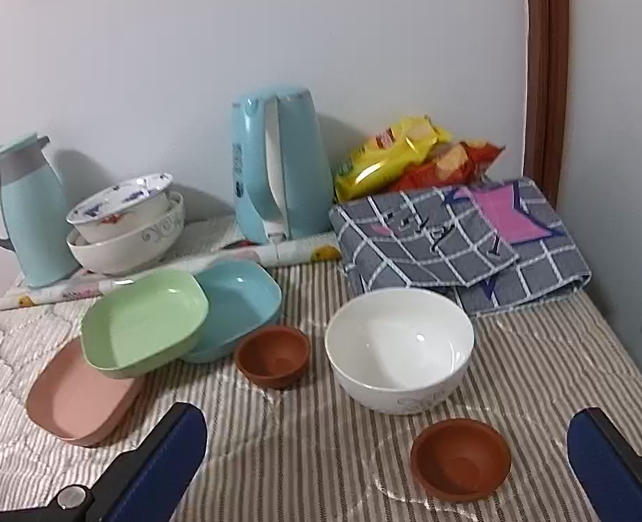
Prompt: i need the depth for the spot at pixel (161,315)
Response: 449 mm.

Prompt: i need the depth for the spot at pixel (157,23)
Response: 562 mm.

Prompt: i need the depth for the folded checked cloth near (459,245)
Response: 470 mm.

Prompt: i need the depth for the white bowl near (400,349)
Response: 376 mm.

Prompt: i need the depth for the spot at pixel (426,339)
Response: 371 mm.

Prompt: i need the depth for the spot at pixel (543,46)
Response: 550 mm.

